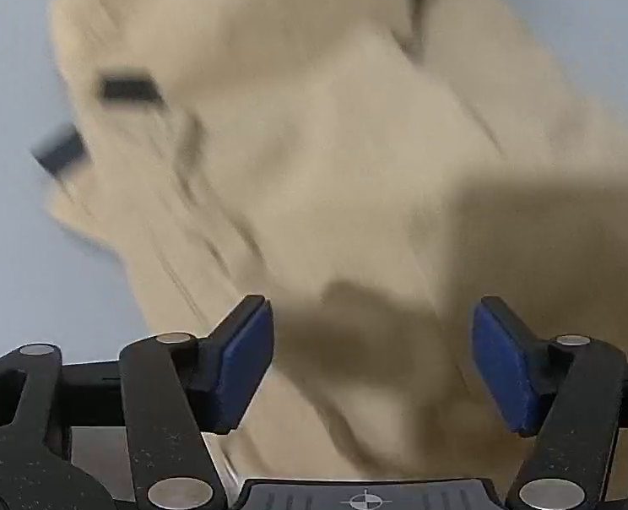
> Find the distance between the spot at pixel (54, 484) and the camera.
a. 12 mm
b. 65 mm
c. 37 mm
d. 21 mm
b
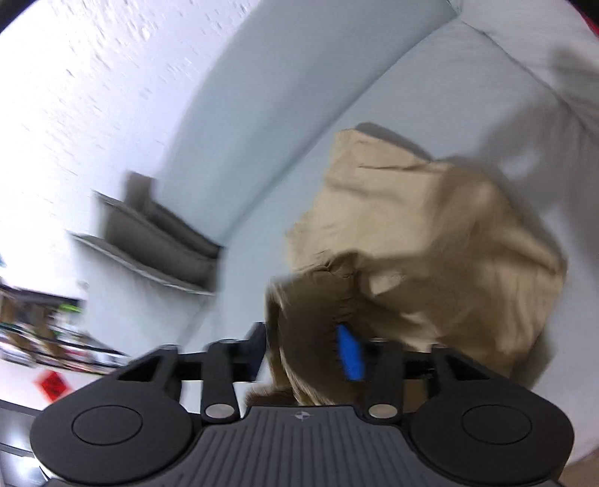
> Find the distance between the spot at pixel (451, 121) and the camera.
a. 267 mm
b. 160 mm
a
